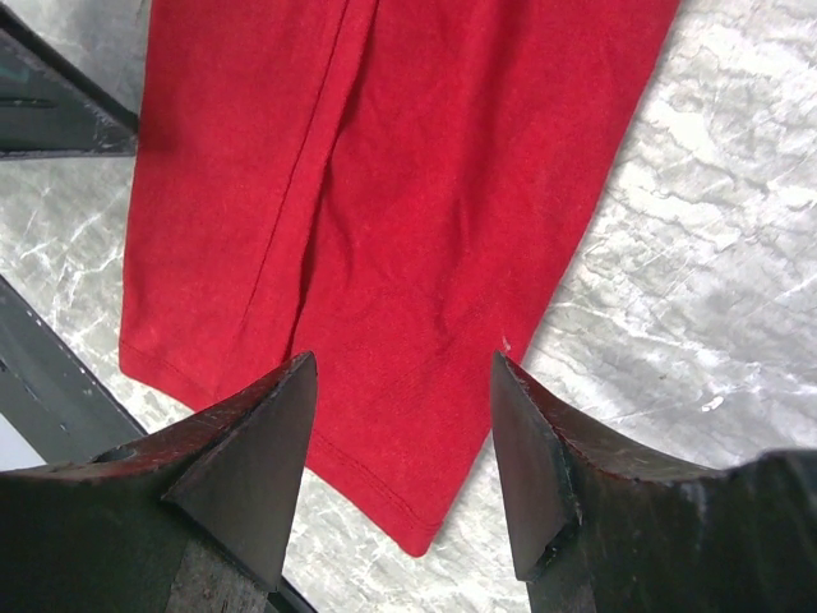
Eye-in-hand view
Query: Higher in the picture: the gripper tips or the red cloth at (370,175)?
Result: the red cloth at (370,175)
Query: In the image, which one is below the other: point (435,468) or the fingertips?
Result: point (435,468)
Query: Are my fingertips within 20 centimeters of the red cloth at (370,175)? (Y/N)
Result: Y
